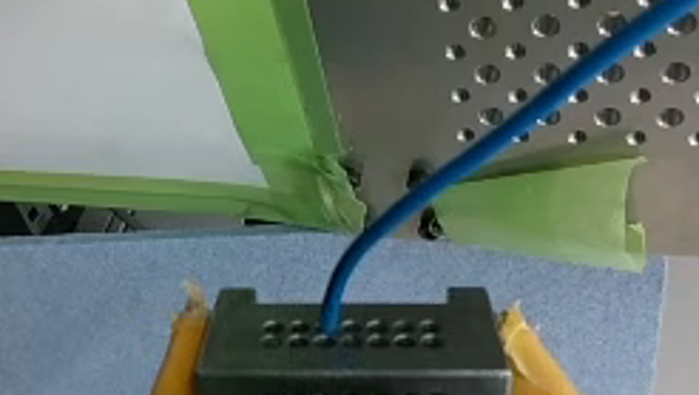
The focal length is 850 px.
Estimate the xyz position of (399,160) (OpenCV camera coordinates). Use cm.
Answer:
(2.0, -1.5, 34.8)

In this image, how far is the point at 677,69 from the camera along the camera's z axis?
0.950ft

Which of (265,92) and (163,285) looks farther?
(163,285)

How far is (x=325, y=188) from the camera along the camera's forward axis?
371 millimetres

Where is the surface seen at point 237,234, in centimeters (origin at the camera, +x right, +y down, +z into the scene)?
(-5.4, 1.8, 40.9)

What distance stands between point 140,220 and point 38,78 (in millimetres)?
100

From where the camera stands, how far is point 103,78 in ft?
1.156

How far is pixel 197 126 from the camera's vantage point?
0.364 metres

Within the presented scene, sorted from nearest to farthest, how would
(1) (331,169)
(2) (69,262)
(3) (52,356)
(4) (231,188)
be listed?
(1) (331,169)
(4) (231,188)
(2) (69,262)
(3) (52,356)

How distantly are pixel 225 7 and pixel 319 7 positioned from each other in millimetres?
35

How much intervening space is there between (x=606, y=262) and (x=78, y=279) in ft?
0.843

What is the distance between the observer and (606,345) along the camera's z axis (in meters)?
0.430

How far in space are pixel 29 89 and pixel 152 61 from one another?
7.0 cm

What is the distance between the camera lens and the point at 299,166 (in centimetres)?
36.6

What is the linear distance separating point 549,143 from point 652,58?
0.053 m

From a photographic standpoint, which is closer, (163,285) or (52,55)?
(52,55)

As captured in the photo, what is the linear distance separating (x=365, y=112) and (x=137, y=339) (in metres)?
0.202

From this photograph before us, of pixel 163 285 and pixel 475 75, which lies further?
pixel 163 285

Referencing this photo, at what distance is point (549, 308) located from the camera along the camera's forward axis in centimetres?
41.9

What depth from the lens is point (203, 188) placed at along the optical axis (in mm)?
402

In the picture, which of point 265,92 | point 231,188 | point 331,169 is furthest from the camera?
point 231,188

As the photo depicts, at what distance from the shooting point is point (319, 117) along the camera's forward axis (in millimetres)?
340

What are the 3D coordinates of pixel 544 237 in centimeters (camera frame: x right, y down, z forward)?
(7.9, 1.6, 34.7)
